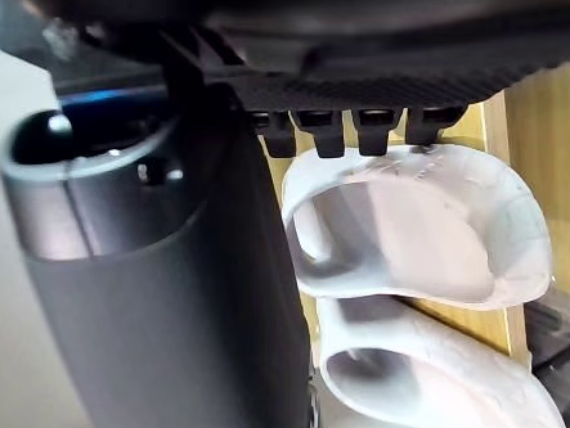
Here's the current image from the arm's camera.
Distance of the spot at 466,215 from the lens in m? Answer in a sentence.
The range from the camera to the spot at 466,215 is 0.151 meters.
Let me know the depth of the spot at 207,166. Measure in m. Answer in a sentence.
By my estimate, the spot at 207,166 is 0.055 meters from the camera.
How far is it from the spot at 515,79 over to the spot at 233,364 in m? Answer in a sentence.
The direct distance between the spot at 515,79 and the spot at 233,364 works out to 0.064 meters.
